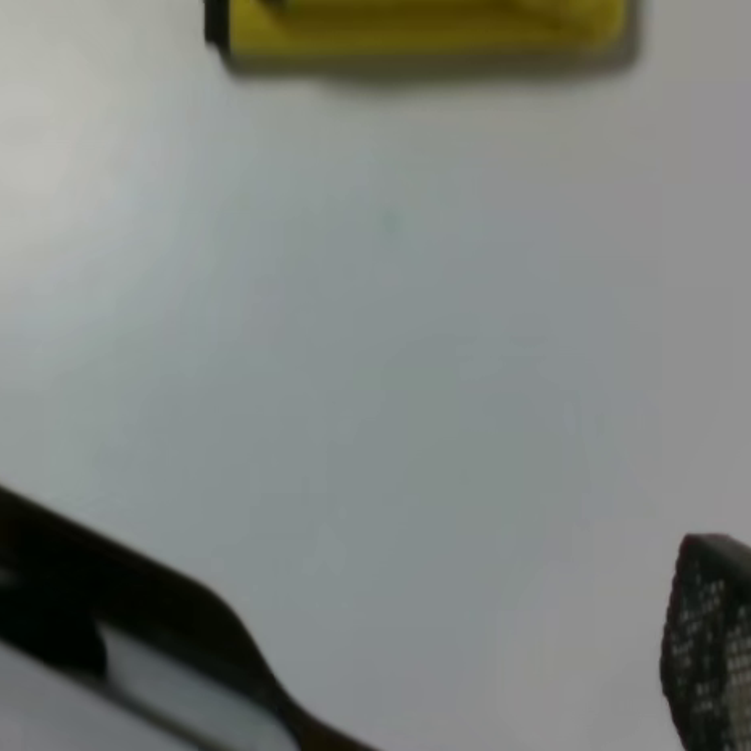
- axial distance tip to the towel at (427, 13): 30.0cm
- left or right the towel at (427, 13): Right
